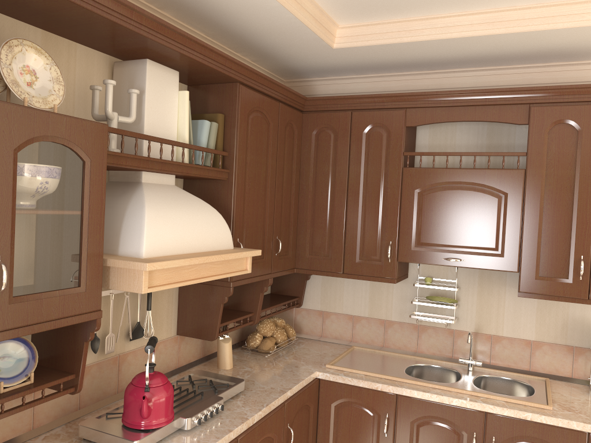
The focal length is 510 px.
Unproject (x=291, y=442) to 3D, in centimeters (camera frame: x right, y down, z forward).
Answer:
(-2, 100, 231)

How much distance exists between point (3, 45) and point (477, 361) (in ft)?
8.38

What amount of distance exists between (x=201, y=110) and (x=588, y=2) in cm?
174

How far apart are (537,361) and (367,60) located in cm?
187

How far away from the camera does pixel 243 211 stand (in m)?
2.45

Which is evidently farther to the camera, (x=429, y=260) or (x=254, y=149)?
(x=429, y=260)

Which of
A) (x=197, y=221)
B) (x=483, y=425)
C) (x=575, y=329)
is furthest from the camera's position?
(x=575, y=329)

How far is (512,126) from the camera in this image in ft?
9.20

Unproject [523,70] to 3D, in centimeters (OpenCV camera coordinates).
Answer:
(123, -82, 276)

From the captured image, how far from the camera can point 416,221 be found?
2.73 m

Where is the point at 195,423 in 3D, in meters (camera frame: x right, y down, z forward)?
(-0.37, 0.74, 1.88)

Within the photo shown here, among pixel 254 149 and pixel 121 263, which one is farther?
pixel 254 149

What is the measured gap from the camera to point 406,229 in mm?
2745

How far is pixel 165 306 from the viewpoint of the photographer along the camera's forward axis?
243 cm

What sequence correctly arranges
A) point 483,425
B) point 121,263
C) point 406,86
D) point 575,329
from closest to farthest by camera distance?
1. point 121,263
2. point 483,425
3. point 575,329
4. point 406,86

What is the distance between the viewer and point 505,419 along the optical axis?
2273 millimetres

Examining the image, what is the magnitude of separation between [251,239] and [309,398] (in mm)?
841

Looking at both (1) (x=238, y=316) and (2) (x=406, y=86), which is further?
(2) (x=406, y=86)

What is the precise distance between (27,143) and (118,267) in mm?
480

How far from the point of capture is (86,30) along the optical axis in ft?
5.69

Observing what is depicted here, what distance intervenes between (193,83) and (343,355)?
1687 millimetres

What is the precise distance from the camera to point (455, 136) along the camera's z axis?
293cm

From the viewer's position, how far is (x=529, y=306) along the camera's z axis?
277 cm
